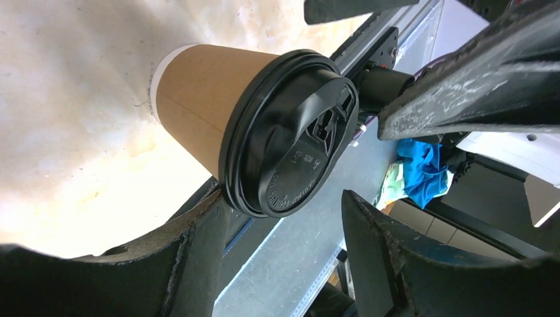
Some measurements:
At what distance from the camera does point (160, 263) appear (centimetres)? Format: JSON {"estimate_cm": 6.6}
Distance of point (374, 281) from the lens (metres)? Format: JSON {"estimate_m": 0.090}
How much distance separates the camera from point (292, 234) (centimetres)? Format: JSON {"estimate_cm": 43.0}
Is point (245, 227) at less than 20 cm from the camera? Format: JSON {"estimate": false}
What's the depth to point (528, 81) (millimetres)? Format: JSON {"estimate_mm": 85}
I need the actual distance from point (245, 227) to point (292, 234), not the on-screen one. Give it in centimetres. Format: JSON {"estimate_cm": 12.9}
